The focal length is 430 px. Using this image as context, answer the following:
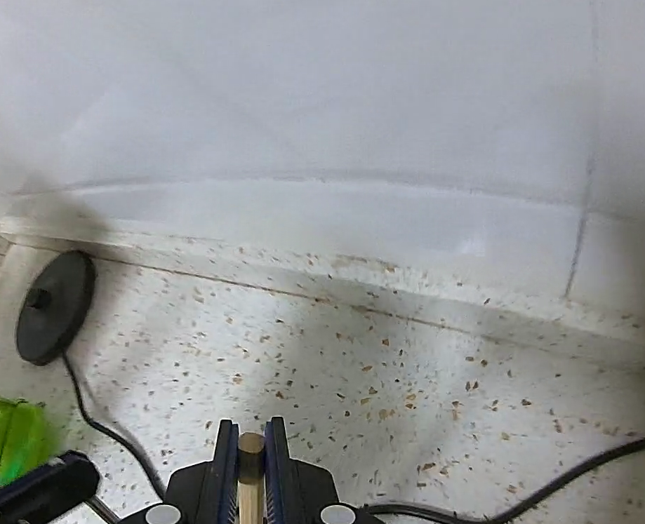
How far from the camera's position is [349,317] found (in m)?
0.319

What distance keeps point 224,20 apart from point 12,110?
8.24 inches

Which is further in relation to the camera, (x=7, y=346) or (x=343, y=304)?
(x=7, y=346)

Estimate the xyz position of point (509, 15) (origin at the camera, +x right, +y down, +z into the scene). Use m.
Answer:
(0.056, -0.072, 0.101)

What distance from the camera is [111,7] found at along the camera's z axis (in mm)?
141

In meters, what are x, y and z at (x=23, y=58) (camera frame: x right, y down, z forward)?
(-0.158, -0.124, 0.181)

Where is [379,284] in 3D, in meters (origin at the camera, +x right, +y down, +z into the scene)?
(0.036, 0.014, 0.272)

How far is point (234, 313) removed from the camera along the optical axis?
1.190ft

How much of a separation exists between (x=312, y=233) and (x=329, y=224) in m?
0.023

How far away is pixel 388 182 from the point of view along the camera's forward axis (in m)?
0.201

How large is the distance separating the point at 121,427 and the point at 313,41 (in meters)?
0.357

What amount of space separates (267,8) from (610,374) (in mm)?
268

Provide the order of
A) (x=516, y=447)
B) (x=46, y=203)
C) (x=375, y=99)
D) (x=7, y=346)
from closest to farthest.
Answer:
1. (x=375, y=99)
2. (x=516, y=447)
3. (x=46, y=203)
4. (x=7, y=346)

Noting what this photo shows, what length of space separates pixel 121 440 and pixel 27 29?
32.8cm

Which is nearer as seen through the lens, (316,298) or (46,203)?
(316,298)

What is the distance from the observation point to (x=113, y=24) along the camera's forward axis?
15.0cm

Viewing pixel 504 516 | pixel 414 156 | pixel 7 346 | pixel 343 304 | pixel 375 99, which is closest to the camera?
pixel 375 99

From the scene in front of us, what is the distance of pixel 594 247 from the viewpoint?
0.562 ft

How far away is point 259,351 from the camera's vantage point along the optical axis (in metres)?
0.333

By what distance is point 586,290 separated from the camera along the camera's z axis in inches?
7.93

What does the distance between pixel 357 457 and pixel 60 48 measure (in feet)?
0.972

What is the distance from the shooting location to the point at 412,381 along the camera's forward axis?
0.276 m
